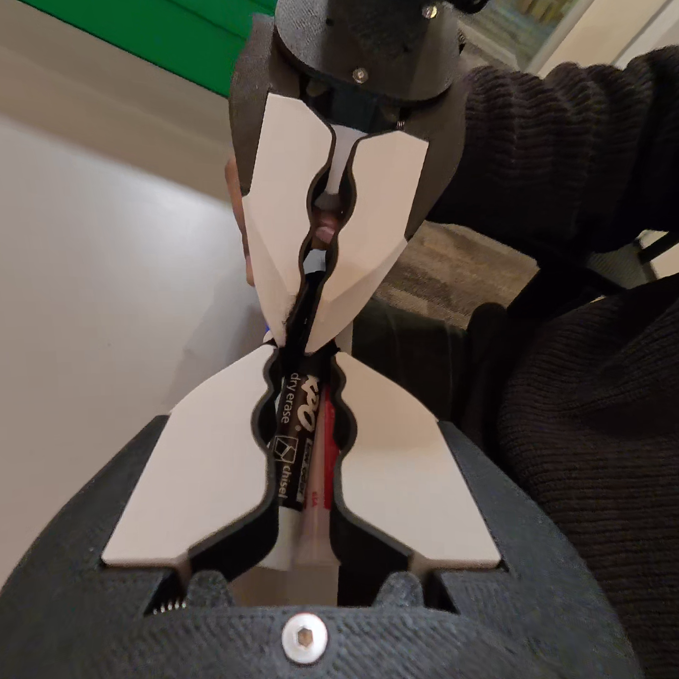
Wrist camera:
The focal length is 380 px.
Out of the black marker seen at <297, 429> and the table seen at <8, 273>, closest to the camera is the black marker.
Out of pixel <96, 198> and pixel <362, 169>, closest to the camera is pixel <362, 169>.
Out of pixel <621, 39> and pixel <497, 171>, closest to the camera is pixel <497, 171>.
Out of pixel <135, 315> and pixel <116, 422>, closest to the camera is pixel <116, 422>.
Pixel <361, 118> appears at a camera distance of 16.6 cm.
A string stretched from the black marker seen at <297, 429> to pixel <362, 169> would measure 9.8 cm.
